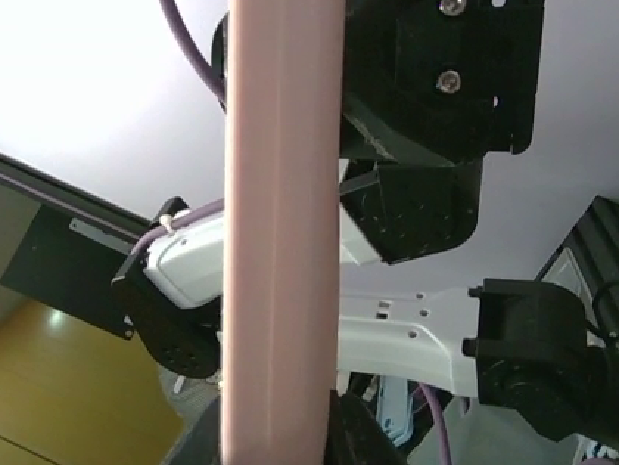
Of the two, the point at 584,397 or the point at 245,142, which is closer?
the point at 245,142

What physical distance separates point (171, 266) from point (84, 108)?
41.2 cm

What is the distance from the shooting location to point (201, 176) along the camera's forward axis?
741 millimetres

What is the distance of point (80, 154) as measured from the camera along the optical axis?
2.477 ft

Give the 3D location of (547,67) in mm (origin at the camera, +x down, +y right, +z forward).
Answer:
(-174, 249, 613)

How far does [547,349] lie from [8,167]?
2.346 feet

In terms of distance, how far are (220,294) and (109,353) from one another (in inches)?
135.63

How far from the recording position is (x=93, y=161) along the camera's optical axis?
757 millimetres

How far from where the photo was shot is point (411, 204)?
29.5 centimetres

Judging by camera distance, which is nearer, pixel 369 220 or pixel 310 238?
pixel 310 238

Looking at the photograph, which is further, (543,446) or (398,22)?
(543,446)

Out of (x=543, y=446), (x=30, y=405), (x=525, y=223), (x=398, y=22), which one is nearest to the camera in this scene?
(x=398, y=22)

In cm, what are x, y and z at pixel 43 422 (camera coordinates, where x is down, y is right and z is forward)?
(118.2, -165.2, 348.1)

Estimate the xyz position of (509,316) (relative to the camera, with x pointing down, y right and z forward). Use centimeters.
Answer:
(5.7, 13.6, 40.1)

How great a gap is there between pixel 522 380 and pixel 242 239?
359 millimetres

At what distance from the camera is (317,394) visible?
0.068 meters

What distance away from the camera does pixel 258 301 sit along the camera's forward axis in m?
0.064

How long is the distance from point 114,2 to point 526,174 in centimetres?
51.4

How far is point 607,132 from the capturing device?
63.2 centimetres

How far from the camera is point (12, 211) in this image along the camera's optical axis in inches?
140.55

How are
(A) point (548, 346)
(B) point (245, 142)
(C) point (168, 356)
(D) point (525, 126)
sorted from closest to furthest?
(B) point (245, 142), (D) point (525, 126), (A) point (548, 346), (C) point (168, 356)

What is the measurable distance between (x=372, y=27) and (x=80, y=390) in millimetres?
3835

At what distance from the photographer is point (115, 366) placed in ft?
11.687
